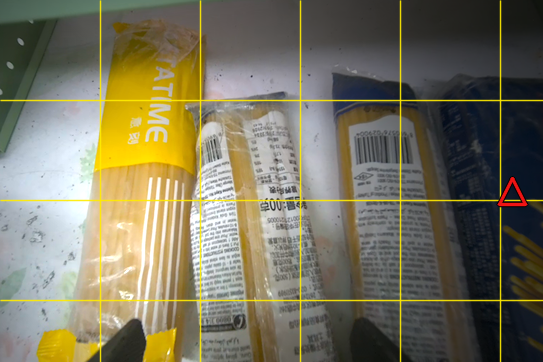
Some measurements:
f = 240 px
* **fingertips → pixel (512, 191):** 0.16 m
